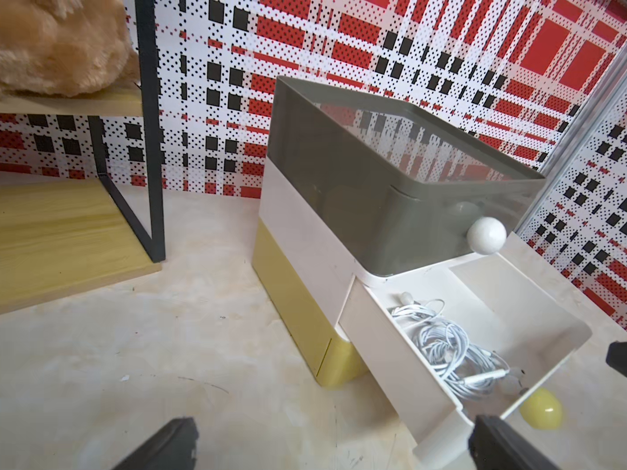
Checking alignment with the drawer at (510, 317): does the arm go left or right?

right

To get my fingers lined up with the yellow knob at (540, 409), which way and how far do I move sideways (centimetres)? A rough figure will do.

right by 15 centimetres

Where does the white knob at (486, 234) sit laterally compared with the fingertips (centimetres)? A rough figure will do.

right by 12 centimetres

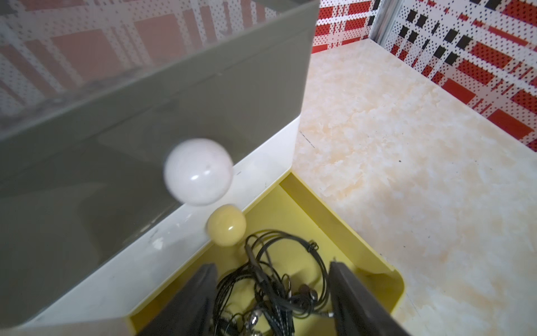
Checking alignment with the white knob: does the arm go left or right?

left

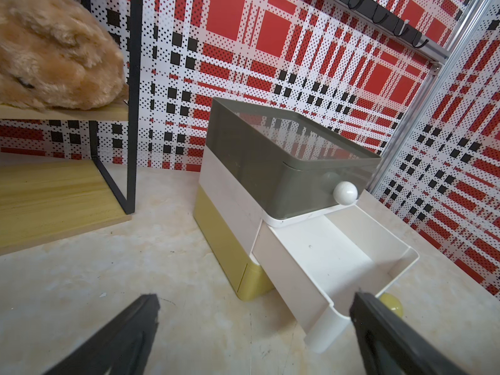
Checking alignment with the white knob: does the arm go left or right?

right

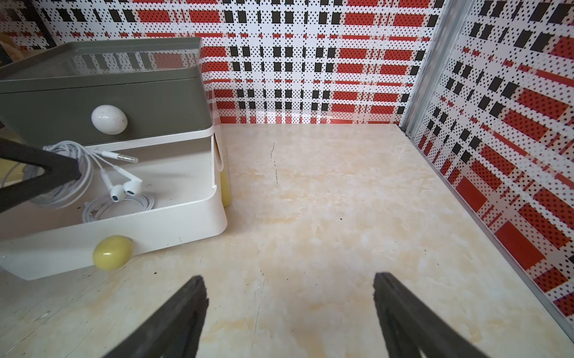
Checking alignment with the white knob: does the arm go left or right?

left

